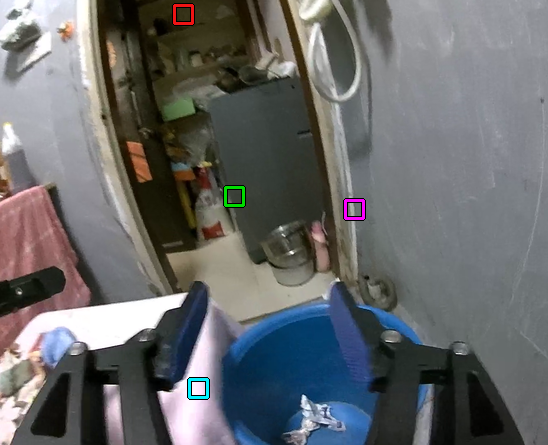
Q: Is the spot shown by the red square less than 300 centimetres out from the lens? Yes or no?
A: yes
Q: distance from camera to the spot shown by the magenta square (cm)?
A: Its depth is about 86.3 centimetres.
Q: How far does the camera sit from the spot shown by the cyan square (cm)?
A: About 20.1 centimetres.
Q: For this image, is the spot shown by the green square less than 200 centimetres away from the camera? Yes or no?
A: yes
